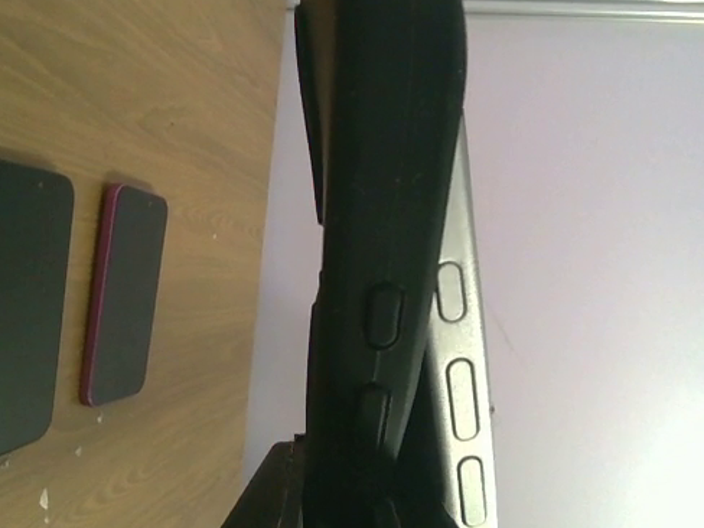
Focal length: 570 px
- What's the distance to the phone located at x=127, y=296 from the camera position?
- 38.1 centimetres
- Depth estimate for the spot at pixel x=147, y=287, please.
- 40.8 centimetres
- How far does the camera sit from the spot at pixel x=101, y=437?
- 37.9 centimetres
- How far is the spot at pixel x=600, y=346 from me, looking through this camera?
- 70.3 centimetres
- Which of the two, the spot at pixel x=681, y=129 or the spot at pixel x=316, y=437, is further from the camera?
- The spot at pixel x=681, y=129
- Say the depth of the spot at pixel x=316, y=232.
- 74.5 centimetres
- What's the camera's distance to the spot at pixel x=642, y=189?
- 69.9 centimetres
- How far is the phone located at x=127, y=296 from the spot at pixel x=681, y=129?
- 66.2 centimetres
